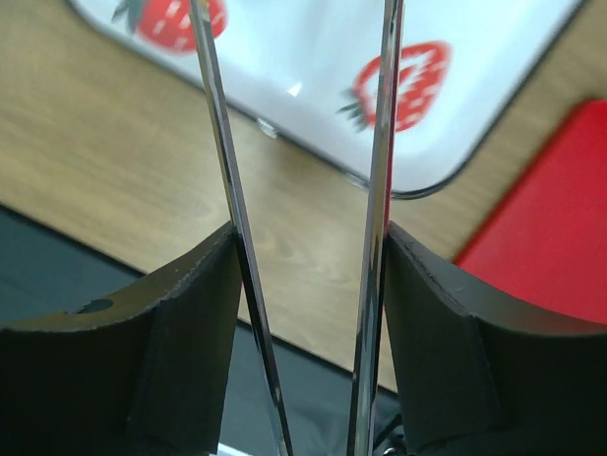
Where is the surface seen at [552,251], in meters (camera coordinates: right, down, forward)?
(0.176, 0.017, 0.266)

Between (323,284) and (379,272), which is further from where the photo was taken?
(323,284)

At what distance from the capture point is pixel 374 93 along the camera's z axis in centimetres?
23.3

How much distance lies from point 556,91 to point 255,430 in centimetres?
33.6

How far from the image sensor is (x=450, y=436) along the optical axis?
73 mm

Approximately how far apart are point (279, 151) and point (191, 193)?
0.067 meters

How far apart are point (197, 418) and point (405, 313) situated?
0.059 metres

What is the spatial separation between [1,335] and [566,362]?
0.194 feet

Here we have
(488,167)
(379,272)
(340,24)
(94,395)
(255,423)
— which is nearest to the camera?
(94,395)

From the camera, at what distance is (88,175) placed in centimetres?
25.9

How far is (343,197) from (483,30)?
12.8cm

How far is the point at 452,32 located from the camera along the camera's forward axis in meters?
0.222

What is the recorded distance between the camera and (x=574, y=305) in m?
0.281

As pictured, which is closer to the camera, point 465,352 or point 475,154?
point 465,352

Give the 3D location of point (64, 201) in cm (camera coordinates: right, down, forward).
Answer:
(-16.4, -1.8, 26.5)

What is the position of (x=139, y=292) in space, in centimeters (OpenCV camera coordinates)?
(-3.5, 1.3, 8.1)

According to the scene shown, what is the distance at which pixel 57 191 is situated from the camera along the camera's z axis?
0.863ft

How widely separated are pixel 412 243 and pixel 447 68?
0.162 m

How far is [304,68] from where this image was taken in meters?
0.230

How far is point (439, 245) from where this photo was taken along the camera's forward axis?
26.9 cm

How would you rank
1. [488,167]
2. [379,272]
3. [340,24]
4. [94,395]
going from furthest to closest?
1. [488,167]
2. [340,24]
3. [379,272]
4. [94,395]

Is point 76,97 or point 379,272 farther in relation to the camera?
point 76,97

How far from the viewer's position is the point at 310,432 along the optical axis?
323 mm
